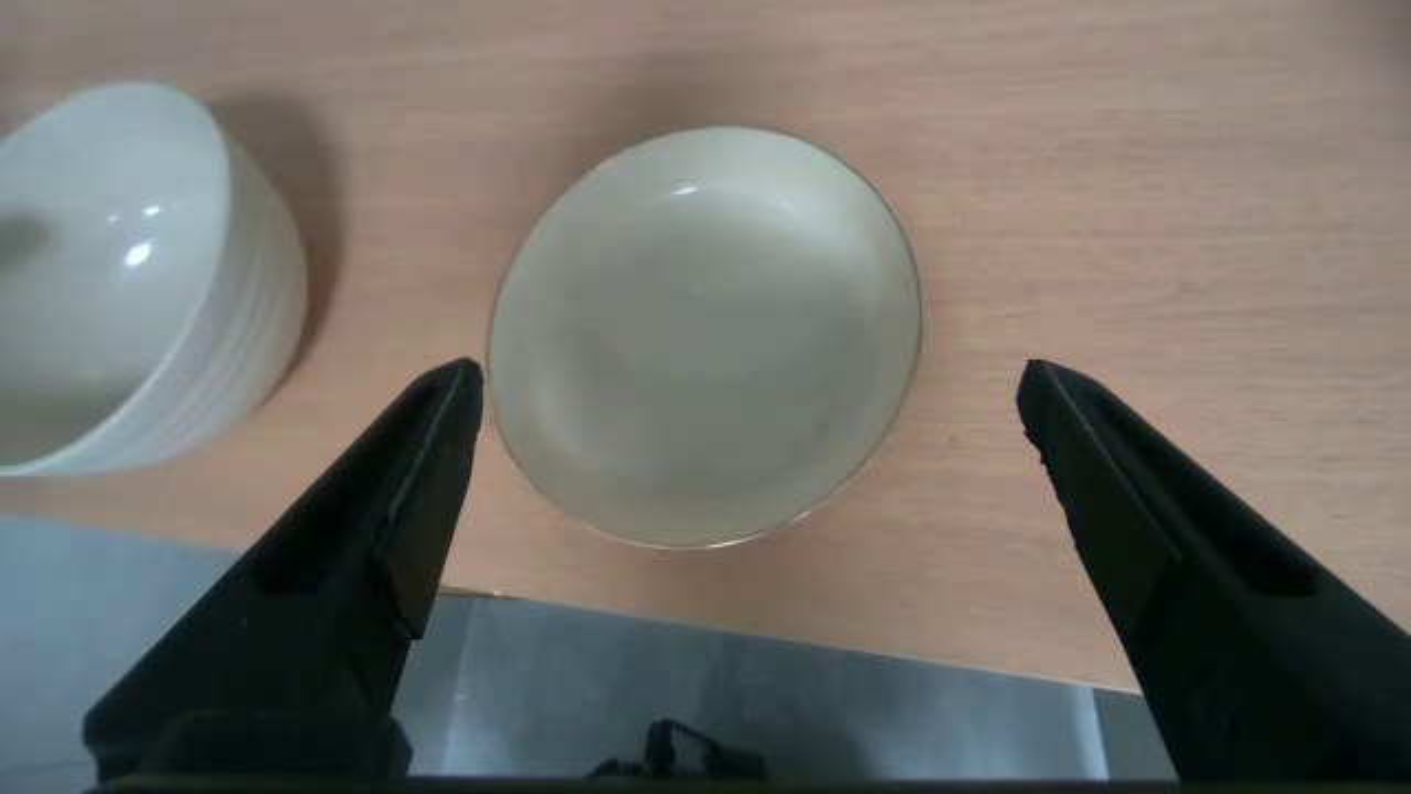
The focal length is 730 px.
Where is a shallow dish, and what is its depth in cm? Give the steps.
Pixel: (706, 331)
Edge pixels: (546, 496), (864, 178)
Apparent size = sqrt((864 - 546)**2 + (496 - 178)**2) = 450 px
Real size ~ 14.2 cm
Distance from the camera = focal length * real size / apparent size = 730 * 14.2 / 450 = 23.0 cm
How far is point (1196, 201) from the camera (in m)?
0.221
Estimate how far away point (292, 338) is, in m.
0.271
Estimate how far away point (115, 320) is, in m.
0.308
